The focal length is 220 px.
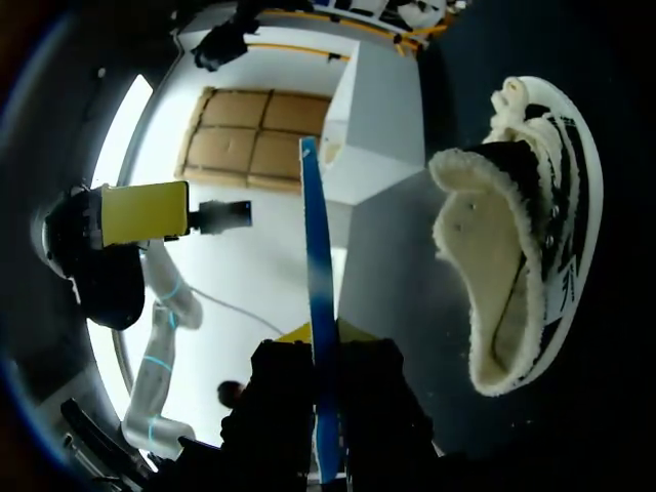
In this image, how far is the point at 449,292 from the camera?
23.7 centimetres

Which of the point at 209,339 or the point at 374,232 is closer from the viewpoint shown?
the point at 374,232

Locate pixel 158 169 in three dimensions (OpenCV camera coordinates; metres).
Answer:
(-1.411, -0.612, 1.305)

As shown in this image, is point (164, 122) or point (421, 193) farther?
point (164, 122)

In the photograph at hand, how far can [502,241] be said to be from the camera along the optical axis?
0.123 m

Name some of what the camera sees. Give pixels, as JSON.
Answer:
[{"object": "shoe", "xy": [518, 236]}, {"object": "insole", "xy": [319, 257]}]

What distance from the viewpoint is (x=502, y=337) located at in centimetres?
13.0

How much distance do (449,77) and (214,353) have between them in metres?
1.953

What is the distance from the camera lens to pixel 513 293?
0.134m

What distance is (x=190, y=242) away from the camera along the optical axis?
1377 mm

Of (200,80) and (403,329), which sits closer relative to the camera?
(403,329)

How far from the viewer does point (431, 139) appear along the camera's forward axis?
0.305 meters

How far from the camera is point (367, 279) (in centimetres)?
51.2

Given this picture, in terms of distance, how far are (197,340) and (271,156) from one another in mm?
1493

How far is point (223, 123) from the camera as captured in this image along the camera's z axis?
1.274 metres

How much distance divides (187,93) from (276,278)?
1863mm

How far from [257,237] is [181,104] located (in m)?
1.463

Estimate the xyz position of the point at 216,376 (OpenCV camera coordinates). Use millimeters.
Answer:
(-936, 1100, 1381)
